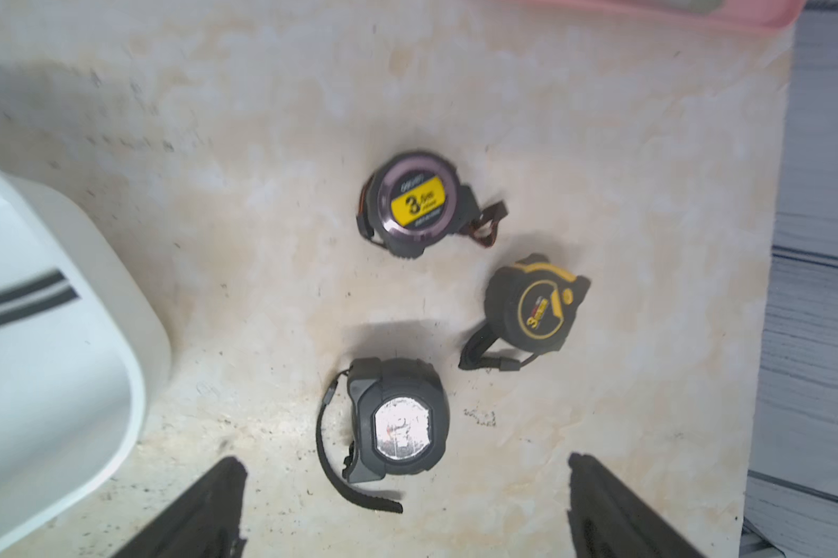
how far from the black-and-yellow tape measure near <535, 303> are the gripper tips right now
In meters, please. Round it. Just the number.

0.17

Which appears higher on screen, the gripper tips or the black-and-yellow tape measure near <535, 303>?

the black-and-yellow tape measure near <535, 303>

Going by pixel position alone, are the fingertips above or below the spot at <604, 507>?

above

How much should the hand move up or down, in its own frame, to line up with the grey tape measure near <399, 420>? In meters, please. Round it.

down: 0.09

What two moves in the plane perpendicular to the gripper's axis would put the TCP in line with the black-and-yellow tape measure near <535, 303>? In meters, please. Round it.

right: 0.08 and down: 0.04

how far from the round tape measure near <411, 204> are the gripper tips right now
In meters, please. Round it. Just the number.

0.14

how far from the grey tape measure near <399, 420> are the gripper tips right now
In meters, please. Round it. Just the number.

0.13

